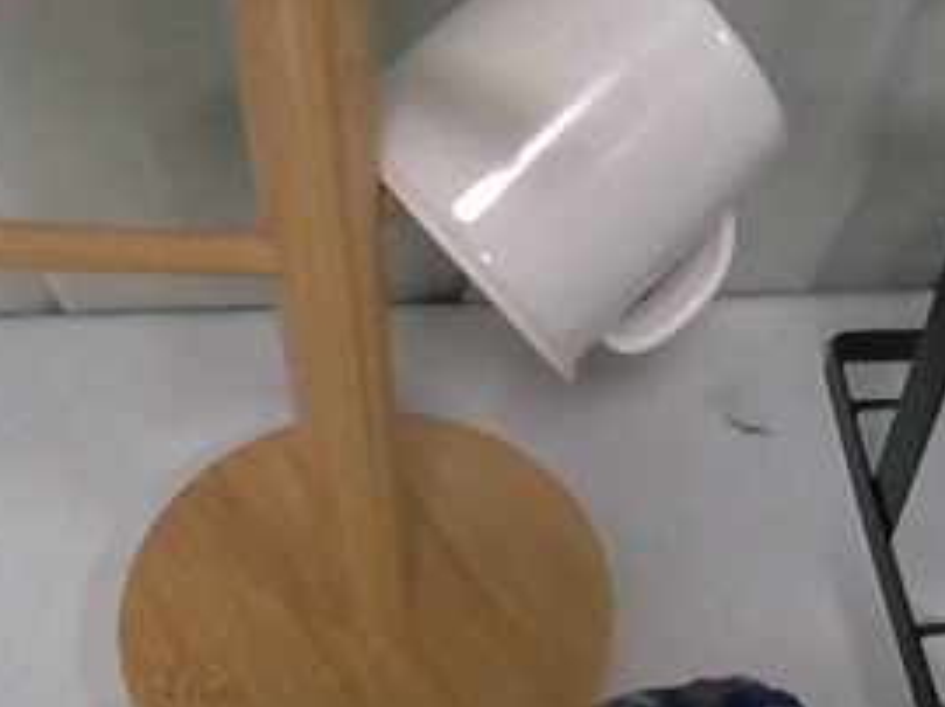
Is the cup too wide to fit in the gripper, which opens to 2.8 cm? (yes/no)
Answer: Yes
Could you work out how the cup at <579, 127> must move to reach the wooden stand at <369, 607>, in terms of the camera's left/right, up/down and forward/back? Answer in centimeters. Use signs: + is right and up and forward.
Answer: -4.8, -9.5, 8.8
